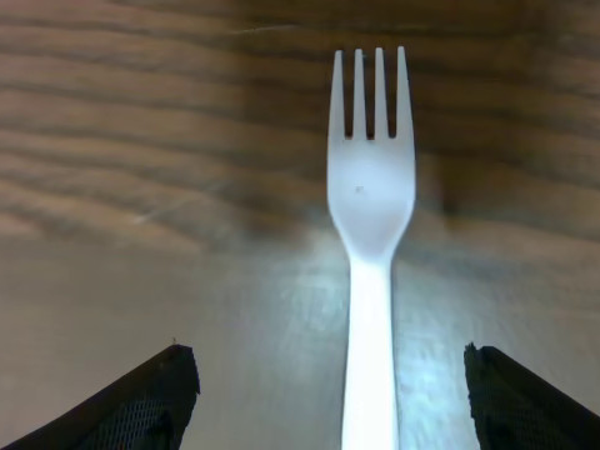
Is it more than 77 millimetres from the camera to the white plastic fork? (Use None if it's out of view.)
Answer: Yep.
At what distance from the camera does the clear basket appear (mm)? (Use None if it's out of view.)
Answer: None
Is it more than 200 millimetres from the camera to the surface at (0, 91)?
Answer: Nope.
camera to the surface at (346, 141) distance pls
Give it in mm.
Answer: 116 millimetres.
